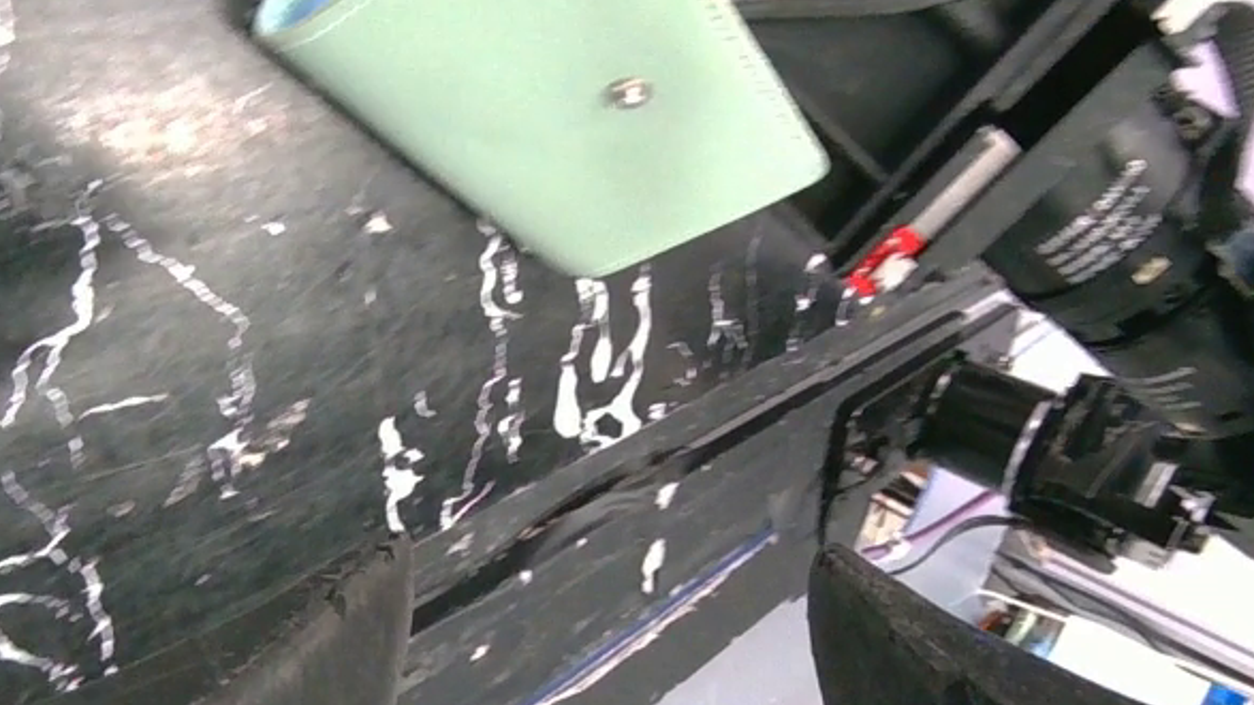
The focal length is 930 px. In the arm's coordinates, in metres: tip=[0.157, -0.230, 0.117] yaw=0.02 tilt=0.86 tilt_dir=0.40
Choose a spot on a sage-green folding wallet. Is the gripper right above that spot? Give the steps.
Sage-green folding wallet: at (539, 52)
Going straight down, the gripper lands at: (266, 349)
Offset right in the picture ~ 0.048 m
Offset up in the picture ~ 0.061 m
Picture right, in the arm's axes = (cos(yaw), sin(yaw)) = (cos(0.02), sin(0.02)) = (1.000, 0.020)
Picture up, in the arm's axes = (-sin(yaw), cos(yaw)) = (-0.020, 1.000)
Move = offset right * picture right + offset up * picture up = 0.048 * (1.000, 0.020) + 0.061 * (-0.020, 1.000) = (0.047, 0.062) m
New position = tip + move = (0.157, -0.230) + (0.047, 0.062) = (0.204, -0.168) m
Distance to move = sqrt(0.047**2 + 0.062**2) = 0.078 m
Lined up (within 0.02 m)? 0.078 >= 0.02, so no
